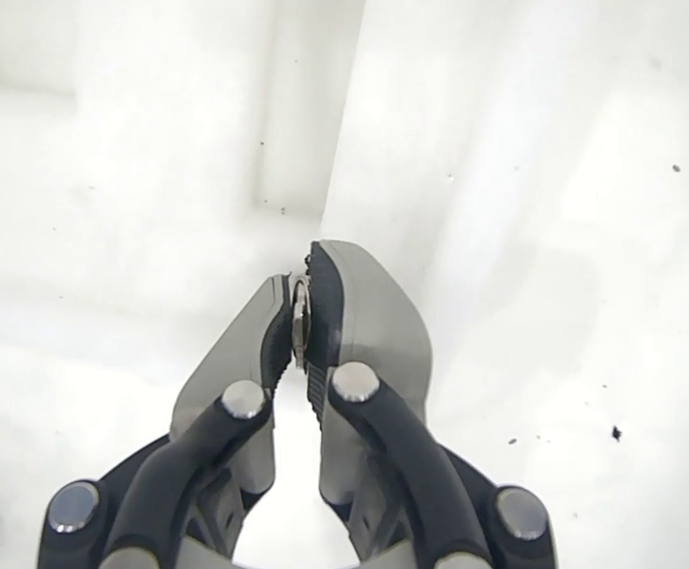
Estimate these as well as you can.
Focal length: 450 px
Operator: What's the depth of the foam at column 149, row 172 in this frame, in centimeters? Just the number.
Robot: 13.8
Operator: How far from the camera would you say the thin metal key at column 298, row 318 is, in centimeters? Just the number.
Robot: 11.5
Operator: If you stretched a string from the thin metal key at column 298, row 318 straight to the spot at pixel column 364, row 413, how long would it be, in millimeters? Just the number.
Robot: 39
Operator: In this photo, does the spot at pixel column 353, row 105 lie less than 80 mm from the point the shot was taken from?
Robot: nope
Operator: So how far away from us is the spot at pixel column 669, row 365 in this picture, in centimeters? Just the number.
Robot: 19.1
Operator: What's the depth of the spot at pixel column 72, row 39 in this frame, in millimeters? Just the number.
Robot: 119
